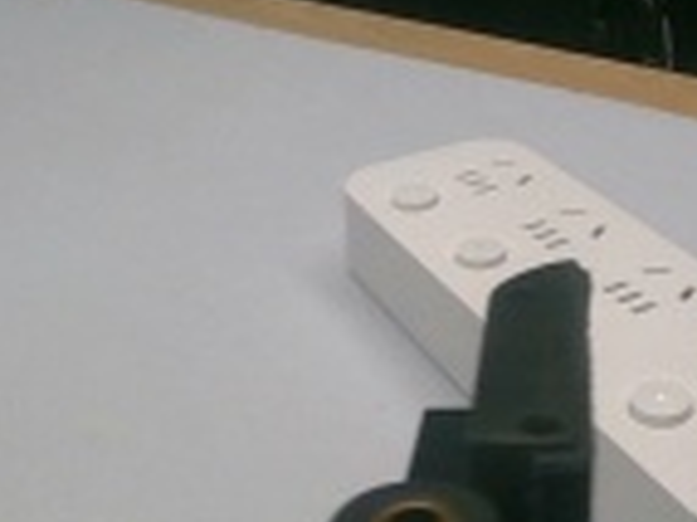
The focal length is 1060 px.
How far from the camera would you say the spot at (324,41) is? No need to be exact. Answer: 59 cm
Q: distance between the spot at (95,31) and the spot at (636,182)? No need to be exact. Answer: 35 cm
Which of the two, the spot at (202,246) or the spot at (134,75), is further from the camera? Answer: the spot at (134,75)
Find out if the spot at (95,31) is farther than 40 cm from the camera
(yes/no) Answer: yes
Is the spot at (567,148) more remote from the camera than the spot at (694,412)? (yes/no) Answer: yes
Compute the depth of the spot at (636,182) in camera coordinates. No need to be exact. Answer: 41 cm
